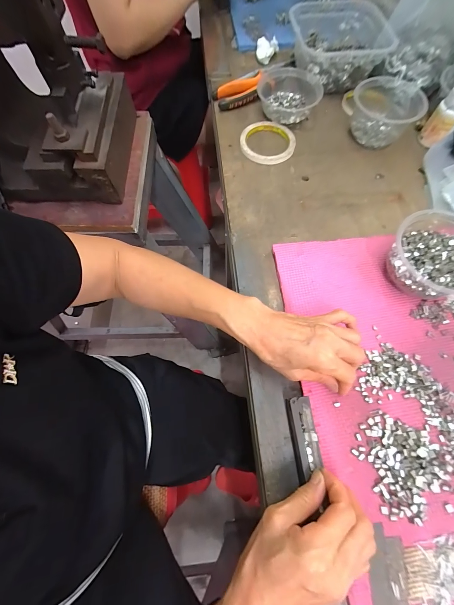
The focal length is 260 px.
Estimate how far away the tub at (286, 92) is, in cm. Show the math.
Edge pixels: (257, 93), (323, 93)
Actual size: about 12.5 cm
Size in pixels = 323 - 257 = 66 px
Depth = focal length * actual size / size in pixels = 260 * 12.5 / 66 = 49.2 cm
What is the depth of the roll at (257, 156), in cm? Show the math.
Edge pixels: (239, 142), (295, 142)
Actual size: about 10.1 cm
Size in pixels = 295 - 239 = 56 px
Depth = focal length * actual size / size in pixels = 260 * 10.1 / 56 = 46.9 cm
